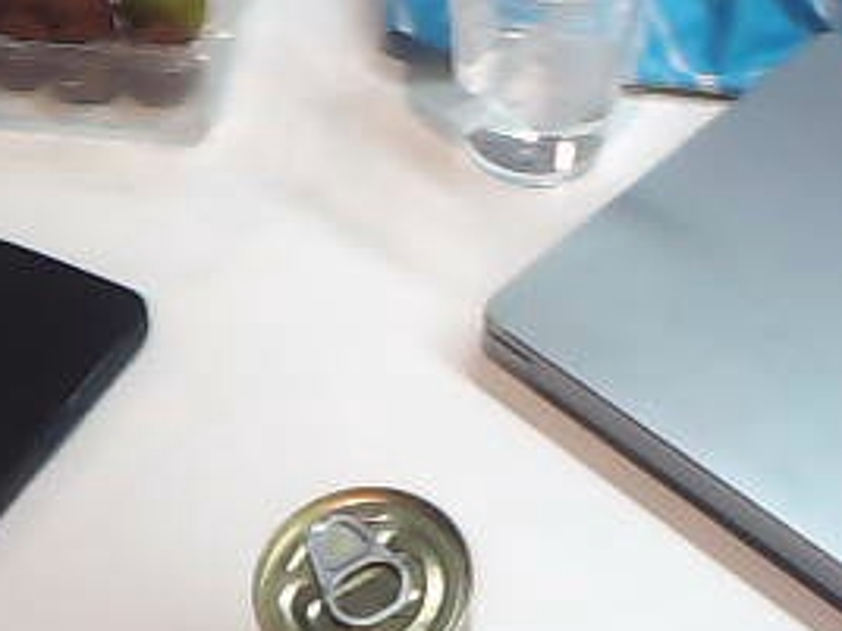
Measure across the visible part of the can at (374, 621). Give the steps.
True size ≈ 5.1 cm
Edge pixels: (259, 621), (469, 621)
Size in pixels = 469 − 259 = 210 px
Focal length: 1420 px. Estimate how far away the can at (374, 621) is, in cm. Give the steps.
Distance = focal length × true size ÷ size in pixels = 1420 × 5.1 ÷ 210 = 34.5 cm
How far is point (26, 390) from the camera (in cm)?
46.5
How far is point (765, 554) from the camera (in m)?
0.447
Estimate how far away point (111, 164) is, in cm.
56.1
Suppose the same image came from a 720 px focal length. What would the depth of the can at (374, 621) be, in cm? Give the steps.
Distance = focal length × true size ÷ size in pixels = 720 × 5.1 ÷ 210 = 17.5 cm
